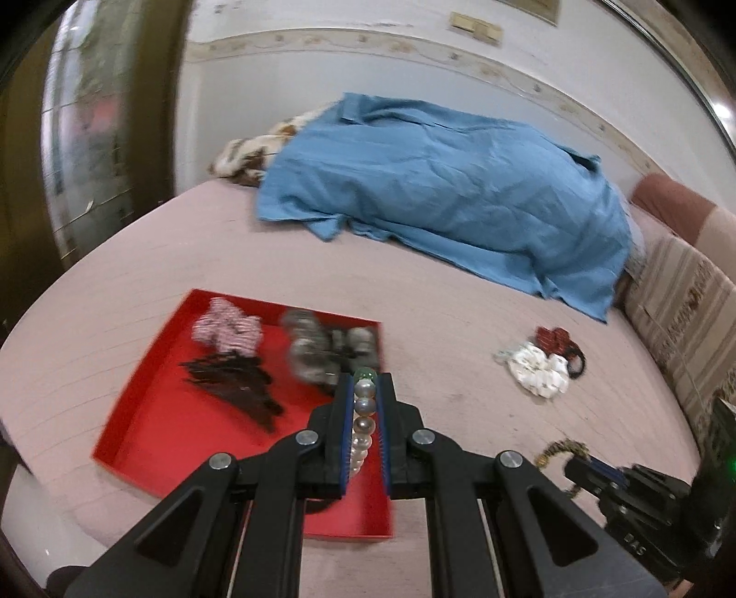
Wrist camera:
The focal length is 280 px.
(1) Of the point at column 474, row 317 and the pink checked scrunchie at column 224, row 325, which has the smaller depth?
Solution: The pink checked scrunchie at column 224, row 325
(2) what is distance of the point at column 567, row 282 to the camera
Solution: Roughly 61.4 cm
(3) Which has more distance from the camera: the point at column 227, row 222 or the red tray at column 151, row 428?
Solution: The point at column 227, row 222
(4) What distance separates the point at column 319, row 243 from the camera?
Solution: Roughly 53.1 cm
